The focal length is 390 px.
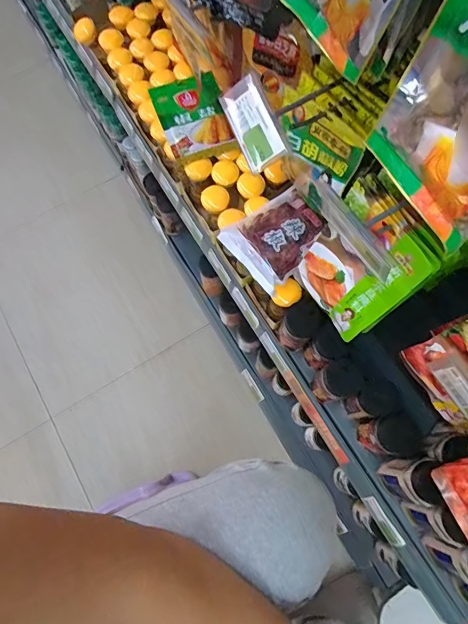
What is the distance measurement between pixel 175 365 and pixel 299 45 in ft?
2.673

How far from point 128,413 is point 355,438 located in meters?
0.698

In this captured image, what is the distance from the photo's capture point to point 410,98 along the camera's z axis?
28.4 centimetres

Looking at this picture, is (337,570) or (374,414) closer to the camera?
(374,414)

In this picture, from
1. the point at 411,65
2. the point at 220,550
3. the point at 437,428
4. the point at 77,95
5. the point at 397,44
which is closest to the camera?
the point at 411,65

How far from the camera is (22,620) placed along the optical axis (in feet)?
0.789

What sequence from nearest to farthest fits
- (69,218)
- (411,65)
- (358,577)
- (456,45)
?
(456,45)
(411,65)
(358,577)
(69,218)

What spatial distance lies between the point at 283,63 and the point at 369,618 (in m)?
1.092

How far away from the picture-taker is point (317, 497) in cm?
38.2

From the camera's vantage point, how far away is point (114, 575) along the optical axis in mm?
285

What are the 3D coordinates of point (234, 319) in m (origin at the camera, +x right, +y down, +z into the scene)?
(0.002, 0.017, 0.845)

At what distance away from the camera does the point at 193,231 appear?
787 millimetres

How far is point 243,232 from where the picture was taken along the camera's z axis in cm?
62.4

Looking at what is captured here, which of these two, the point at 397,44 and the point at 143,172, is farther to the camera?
the point at 143,172

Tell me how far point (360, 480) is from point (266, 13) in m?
0.658

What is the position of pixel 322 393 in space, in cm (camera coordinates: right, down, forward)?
(14.2, 13.1, 62.5)

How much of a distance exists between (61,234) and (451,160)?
1.329 metres

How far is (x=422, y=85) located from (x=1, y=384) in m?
1.350

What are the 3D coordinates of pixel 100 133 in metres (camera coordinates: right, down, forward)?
(-0.379, -0.506, 1.104)

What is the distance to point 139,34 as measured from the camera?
75.8 centimetres

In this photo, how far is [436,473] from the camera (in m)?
0.463

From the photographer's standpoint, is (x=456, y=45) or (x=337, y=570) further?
(x=337, y=570)

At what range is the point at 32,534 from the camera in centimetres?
26.8
